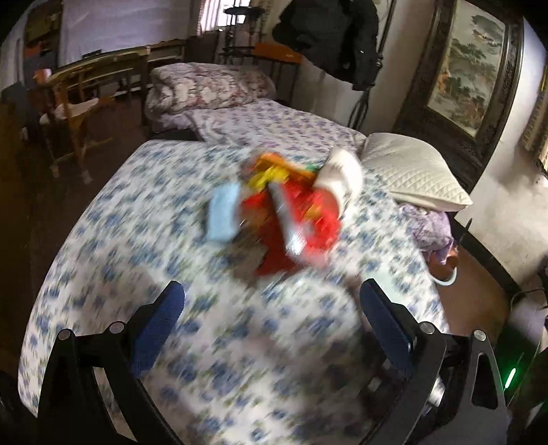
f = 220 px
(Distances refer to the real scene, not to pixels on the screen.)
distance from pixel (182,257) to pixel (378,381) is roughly 21 cm
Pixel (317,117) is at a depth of 117 cm.
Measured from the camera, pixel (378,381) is 11 cm away.
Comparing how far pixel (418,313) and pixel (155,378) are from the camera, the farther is pixel (418,313).
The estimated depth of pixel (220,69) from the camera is 115 cm.
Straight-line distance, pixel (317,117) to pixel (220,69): 73 cm.
